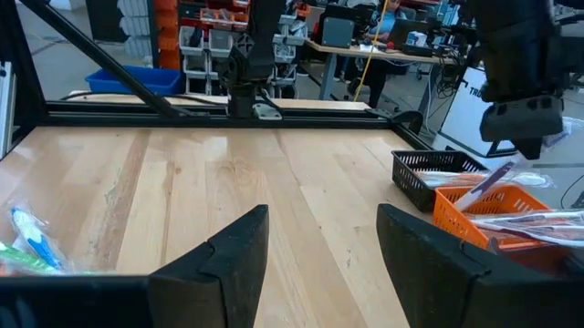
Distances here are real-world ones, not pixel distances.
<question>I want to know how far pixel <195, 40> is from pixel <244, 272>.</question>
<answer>223.6 cm</answer>
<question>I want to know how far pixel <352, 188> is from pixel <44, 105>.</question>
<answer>55.0 cm</answer>
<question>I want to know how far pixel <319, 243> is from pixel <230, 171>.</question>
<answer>19.3 cm</answer>
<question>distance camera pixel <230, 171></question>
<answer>47.6 cm</answer>
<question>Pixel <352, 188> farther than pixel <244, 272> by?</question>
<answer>41.2 cm</answer>
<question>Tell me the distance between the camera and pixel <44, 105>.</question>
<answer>50.8 cm</answer>
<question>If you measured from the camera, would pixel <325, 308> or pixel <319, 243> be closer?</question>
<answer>pixel <325, 308></answer>
